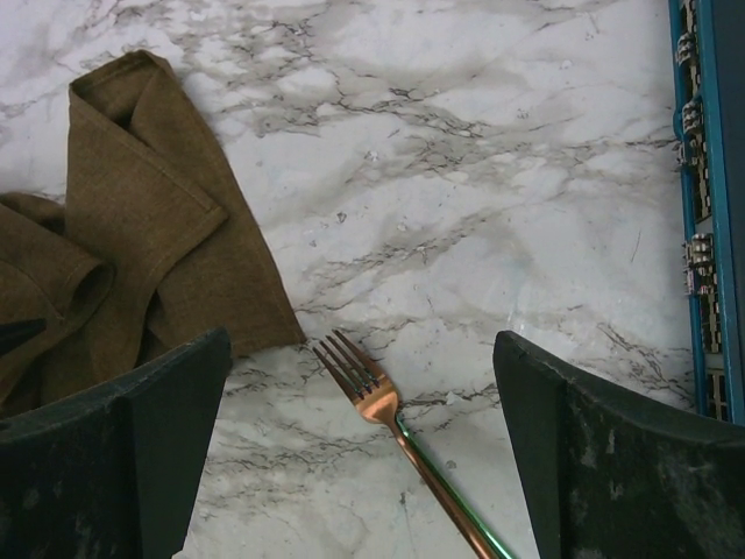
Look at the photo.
**Question:** Check whether the copper fork sits less than 22 centimetres away from the jaw tips. Return a boolean.
**Answer:** true

**Question:** Along the approach direction, how far must the gripper still advance to reach the brown napkin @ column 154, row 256 in centimetres? Just the number.
**Answer:** 11.7

**Question:** Horizontal alignment with the brown napkin requires moving which way, left or right?
**Answer:** left

